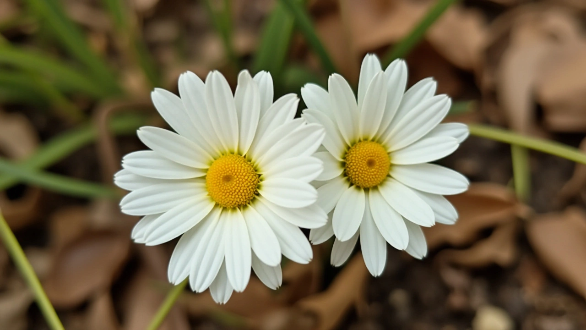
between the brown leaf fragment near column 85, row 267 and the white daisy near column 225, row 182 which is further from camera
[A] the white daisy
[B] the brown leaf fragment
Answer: [B]
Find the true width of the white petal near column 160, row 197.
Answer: 0.6 cm
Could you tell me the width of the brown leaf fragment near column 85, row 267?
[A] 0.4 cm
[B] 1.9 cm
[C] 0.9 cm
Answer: [B]
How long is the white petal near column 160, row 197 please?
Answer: 1.8 cm
